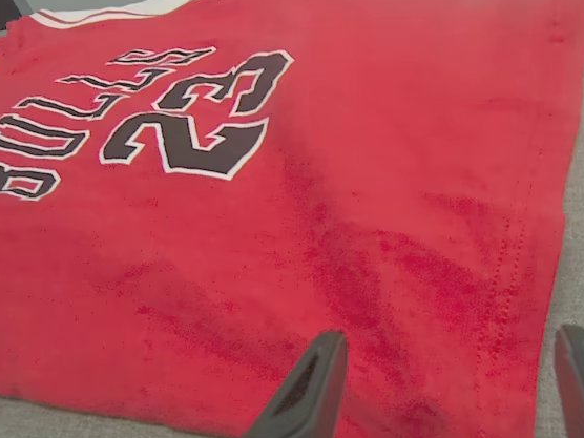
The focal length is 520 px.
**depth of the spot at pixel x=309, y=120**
The spot at pixel x=309, y=120 sits about 9.1 inches away.

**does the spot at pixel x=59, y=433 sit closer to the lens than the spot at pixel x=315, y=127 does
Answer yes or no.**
Yes

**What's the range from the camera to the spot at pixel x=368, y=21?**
It's about 12.1 inches away.

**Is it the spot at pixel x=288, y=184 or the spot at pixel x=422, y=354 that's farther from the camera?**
That's the spot at pixel x=288, y=184.

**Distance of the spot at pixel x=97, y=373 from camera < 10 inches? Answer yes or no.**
Yes

